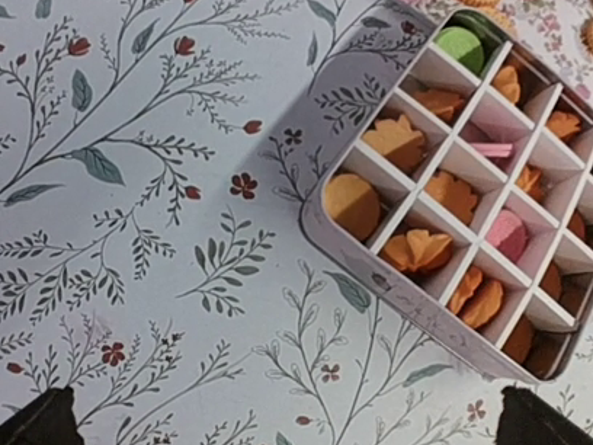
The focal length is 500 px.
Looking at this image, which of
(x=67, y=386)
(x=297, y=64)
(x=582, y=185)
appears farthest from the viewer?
(x=297, y=64)

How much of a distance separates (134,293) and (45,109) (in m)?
0.13

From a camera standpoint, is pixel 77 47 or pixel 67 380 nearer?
pixel 67 380

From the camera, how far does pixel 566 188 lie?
29.3 cm

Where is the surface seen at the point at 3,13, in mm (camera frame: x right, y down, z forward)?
(-214, -147, 294)

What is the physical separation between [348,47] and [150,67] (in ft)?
0.45

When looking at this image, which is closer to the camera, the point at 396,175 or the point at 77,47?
the point at 396,175

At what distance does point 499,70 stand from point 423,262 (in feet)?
0.48

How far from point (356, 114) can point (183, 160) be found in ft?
0.38

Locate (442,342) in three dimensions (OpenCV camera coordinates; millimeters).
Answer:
(91, 76, 296)

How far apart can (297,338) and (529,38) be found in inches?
11.73

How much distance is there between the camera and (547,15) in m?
0.37

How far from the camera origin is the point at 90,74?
0.975ft

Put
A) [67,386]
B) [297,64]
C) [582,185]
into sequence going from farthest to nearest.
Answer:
[297,64] > [582,185] > [67,386]

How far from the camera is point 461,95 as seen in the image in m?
0.30

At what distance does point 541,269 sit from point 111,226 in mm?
255

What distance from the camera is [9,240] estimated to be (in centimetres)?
26.9

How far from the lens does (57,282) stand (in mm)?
271

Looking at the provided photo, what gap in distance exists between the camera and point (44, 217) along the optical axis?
0.906 feet

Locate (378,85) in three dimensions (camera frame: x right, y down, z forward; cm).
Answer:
(5.7, -9.4, 32.9)

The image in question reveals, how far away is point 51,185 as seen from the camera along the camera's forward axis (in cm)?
28.0

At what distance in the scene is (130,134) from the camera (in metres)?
0.29

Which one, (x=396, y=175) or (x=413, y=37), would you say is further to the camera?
(x=413, y=37)
